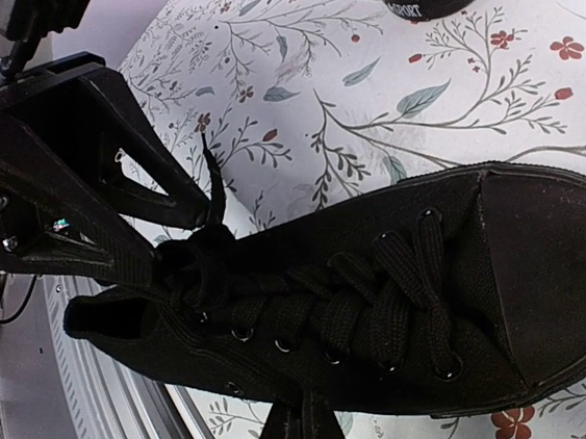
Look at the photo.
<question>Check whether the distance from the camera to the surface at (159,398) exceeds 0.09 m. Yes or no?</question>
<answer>yes</answer>
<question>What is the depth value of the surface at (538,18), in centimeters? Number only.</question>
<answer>13.5</answer>
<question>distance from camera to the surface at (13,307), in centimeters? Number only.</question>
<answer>49.6</answer>
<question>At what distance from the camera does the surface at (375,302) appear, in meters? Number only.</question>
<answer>0.096</answer>
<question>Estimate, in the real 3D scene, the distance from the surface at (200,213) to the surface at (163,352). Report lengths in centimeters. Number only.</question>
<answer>5.6</answer>
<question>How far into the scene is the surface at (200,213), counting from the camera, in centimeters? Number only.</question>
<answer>13.6</answer>
